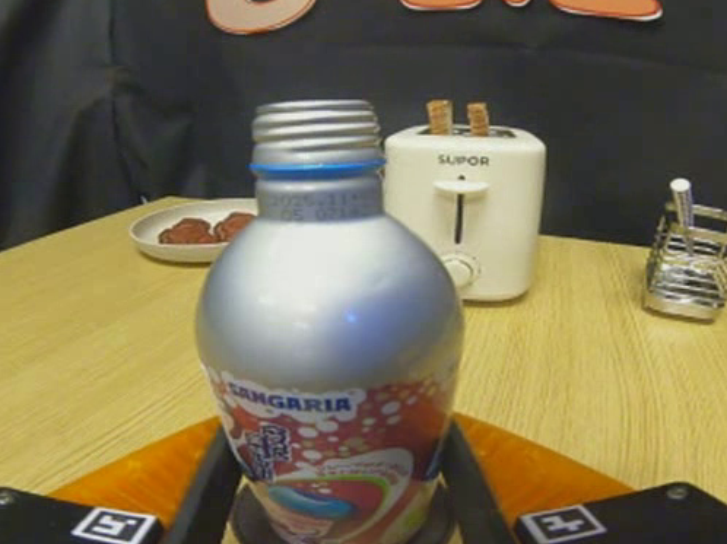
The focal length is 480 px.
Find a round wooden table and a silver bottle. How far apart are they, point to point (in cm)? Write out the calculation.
Round wooden table: at (38, 358), depth ≈ 33.2 cm
Silver bottle: at (330, 328), depth ≈ 9.2 cm
Offset in the image plane ≈ 25.0 cm
Depth offset = 33.2 - 9.2 = 24.0 cm
Total distance = √(offset in the image plane² + depth offset²) = √(25.0² + 24.0²) = 34.7 cm
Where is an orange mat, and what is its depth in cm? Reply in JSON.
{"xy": [556, 477], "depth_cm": 9.8}
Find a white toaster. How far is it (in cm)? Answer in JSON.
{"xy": [469, 204], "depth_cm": 37.9}
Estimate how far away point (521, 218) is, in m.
0.383
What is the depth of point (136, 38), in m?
0.779
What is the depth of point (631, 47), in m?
0.501
